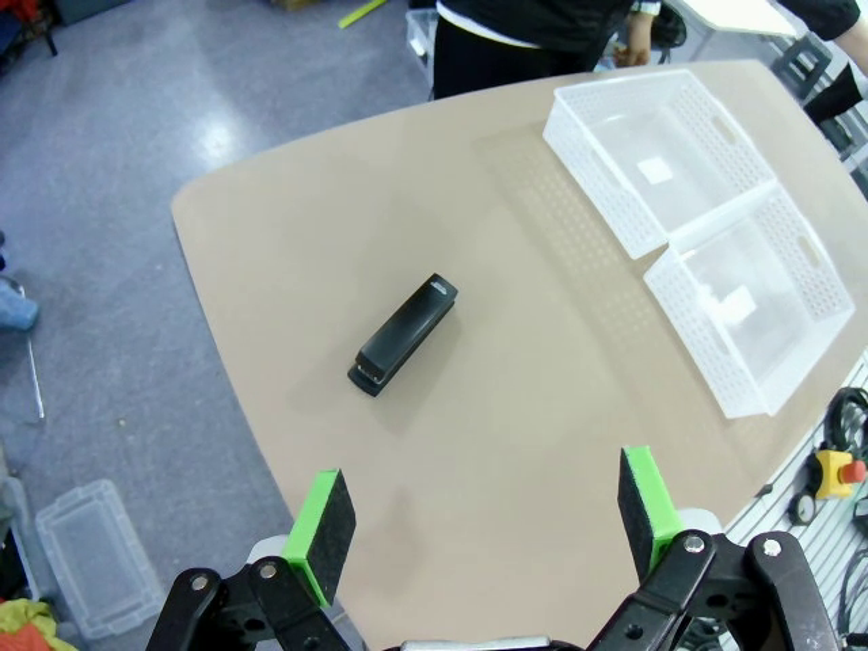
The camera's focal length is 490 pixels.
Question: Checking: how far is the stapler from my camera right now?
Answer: 39.4cm.

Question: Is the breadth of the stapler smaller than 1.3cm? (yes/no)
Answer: No.

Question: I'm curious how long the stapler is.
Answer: 12.0cm.

